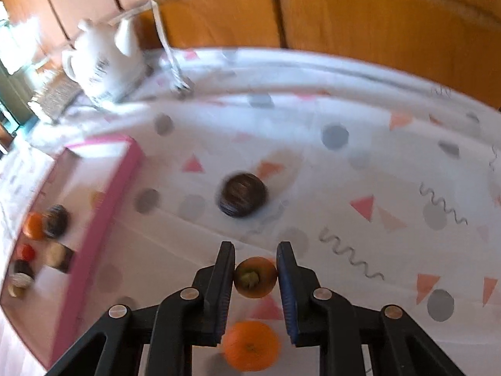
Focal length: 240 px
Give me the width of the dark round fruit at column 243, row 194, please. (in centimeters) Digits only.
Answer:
4.5
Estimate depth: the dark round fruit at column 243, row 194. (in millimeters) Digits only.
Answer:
206
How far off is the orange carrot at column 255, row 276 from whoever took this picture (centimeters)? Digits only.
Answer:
10.3
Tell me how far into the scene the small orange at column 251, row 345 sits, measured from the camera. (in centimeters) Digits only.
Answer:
12.6
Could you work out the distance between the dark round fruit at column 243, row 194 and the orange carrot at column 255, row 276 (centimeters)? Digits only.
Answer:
10.9
